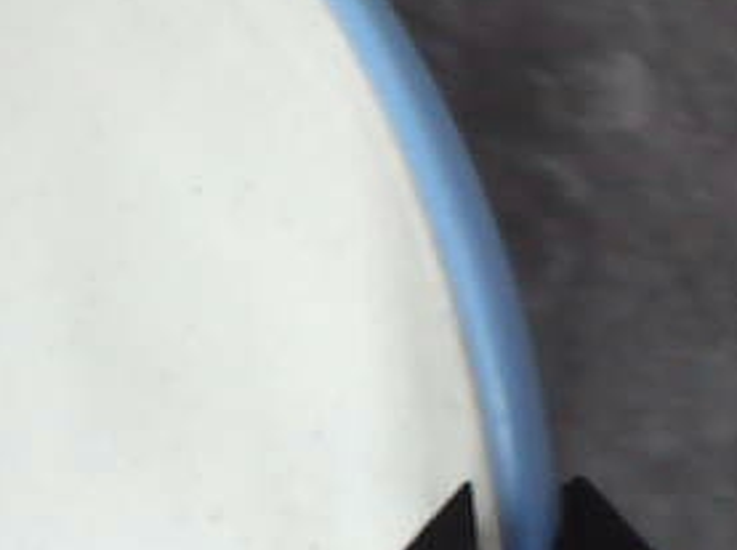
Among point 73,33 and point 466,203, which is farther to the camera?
point 73,33

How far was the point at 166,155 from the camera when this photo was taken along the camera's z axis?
0.496ft

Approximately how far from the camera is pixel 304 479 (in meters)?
0.145

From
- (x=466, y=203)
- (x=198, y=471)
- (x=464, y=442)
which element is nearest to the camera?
(x=466, y=203)

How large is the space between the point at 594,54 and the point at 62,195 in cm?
9.5

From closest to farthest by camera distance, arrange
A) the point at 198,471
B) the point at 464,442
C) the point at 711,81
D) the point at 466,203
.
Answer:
the point at 466,203, the point at 464,442, the point at 198,471, the point at 711,81

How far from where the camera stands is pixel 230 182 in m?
0.147

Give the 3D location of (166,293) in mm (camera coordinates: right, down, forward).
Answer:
(-25, 2, 154)

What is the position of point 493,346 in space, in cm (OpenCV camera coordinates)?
(1.1, 0.6, 10.4)

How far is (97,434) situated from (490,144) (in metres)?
0.088

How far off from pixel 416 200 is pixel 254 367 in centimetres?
4.8

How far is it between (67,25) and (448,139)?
6.9 centimetres

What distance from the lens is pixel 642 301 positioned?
199mm

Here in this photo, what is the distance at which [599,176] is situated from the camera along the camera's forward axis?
0.670ft

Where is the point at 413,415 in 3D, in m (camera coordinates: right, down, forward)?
(0.005, 0.016, 0.135)

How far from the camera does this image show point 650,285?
199mm

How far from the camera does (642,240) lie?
20.0cm

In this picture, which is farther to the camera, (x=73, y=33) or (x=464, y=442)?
(x=73, y=33)

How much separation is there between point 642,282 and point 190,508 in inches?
3.37

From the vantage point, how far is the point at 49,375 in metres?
0.167

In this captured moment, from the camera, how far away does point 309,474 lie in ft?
0.474

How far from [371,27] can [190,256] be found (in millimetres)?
52

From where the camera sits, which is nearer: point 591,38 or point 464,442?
point 464,442
